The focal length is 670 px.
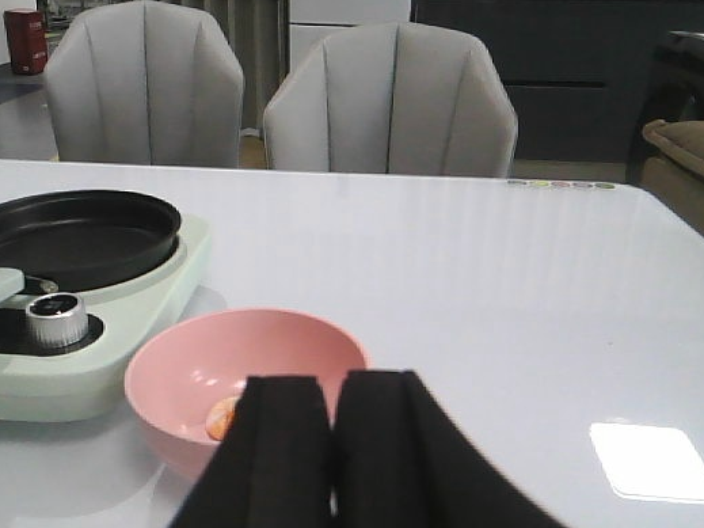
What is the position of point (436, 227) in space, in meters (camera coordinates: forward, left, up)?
(0.737, -0.092, 0.040)

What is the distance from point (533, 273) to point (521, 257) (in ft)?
0.118

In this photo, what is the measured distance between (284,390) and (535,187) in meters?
0.819

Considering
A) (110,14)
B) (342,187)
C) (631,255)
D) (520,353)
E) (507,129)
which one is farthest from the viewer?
(110,14)

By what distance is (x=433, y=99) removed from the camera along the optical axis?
1303 millimetres

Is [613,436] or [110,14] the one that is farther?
[110,14]

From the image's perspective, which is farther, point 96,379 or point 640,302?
point 640,302

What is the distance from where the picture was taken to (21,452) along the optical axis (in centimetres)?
38.5

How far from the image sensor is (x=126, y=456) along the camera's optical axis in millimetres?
385

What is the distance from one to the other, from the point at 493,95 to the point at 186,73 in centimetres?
85.9

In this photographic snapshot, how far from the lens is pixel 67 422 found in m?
0.411

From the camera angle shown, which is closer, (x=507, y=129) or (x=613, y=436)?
(x=613, y=436)

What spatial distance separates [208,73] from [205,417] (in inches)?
56.21

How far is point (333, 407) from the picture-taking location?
1.305 ft

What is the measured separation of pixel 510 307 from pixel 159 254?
0.294 metres

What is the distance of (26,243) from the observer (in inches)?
20.25

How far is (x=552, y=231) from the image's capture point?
74.0 cm

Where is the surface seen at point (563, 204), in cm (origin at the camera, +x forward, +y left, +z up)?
(82.0, -25.4, 7.2)

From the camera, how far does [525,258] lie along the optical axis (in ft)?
2.193

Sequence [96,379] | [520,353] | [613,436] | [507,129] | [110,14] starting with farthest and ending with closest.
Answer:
[110,14] → [507,129] → [520,353] → [613,436] → [96,379]

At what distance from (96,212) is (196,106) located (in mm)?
1228

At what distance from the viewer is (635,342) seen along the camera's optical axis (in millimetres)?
529

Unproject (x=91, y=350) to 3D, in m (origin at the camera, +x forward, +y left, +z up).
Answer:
(0.375, 0.148, -0.049)
